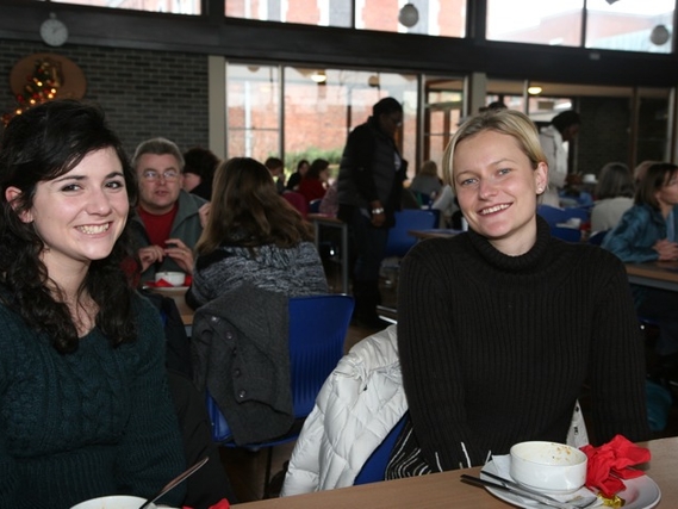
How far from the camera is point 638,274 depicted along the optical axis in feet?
12.4

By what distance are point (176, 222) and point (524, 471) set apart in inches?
113

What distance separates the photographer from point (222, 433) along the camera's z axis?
2588 millimetres

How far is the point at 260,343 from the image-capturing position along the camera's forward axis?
242cm

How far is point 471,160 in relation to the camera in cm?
182

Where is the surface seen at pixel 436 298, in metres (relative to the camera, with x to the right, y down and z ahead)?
(0.24, 0.11, 1.76)

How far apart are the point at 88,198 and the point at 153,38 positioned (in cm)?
849

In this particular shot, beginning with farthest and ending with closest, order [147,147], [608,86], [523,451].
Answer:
[608,86] → [147,147] → [523,451]

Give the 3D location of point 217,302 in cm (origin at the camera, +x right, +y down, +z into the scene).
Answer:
(-40, 16, 242)

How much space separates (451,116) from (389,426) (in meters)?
10.4

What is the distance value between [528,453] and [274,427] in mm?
1418

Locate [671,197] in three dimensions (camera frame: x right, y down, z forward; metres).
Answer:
(1.96, -0.34, 4.30)

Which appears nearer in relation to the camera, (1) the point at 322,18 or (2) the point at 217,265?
(2) the point at 217,265

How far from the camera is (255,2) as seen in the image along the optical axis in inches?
394

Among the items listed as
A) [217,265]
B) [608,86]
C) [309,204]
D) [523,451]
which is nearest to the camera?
[523,451]

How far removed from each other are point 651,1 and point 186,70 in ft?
27.3

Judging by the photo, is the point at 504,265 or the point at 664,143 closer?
the point at 504,265

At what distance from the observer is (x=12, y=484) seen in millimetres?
1288

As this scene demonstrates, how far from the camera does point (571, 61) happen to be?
12088 millimetres

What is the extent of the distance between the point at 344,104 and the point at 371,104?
45cm

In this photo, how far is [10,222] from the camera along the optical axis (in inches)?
56.5

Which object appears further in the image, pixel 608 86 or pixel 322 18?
pixel 608 86

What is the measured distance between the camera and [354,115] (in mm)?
11093
